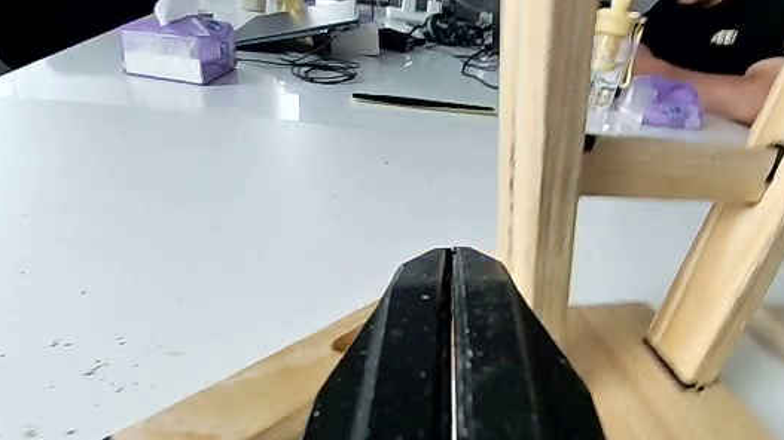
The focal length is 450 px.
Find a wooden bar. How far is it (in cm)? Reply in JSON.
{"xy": [659, 168], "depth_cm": 18.2}
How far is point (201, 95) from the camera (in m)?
0.54
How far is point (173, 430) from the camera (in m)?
0.17
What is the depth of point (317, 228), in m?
0.34
